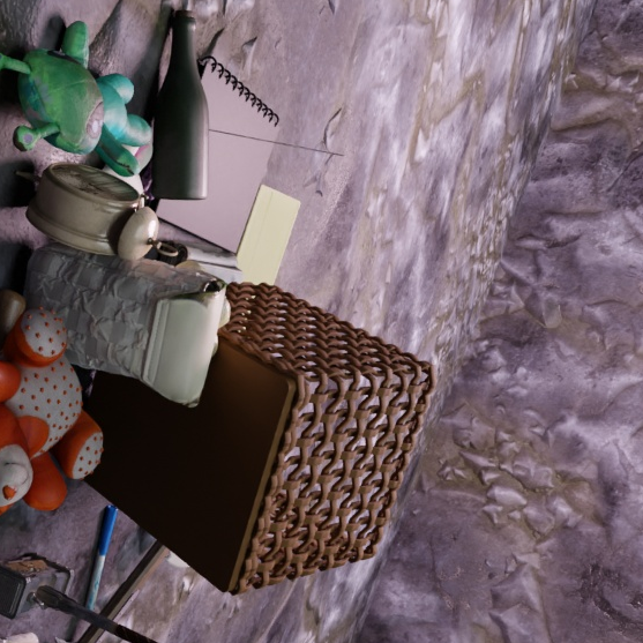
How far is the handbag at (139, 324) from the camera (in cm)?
91.6
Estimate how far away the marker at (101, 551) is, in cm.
122.8
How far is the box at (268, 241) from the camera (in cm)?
132.1
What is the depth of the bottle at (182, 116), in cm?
100.5
